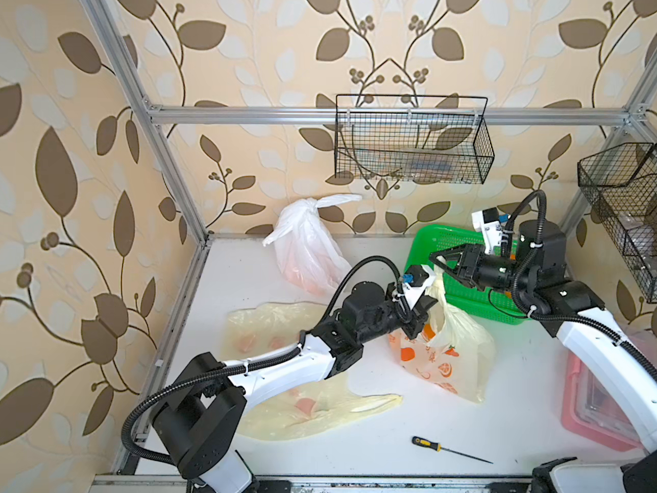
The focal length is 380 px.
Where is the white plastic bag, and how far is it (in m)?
(311, 259), 1.002 m
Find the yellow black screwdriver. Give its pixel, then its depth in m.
(424, 442), 0.821 m
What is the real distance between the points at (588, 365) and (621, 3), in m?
0.757
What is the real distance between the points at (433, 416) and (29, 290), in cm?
82.2
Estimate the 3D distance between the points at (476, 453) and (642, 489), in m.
0.403
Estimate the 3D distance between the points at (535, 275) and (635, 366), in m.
0.173
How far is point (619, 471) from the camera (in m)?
0.496
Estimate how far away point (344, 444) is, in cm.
83.5
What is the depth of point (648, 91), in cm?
87.0
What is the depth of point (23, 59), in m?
0.620
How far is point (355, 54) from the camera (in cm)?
83.5
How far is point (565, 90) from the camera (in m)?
0.905
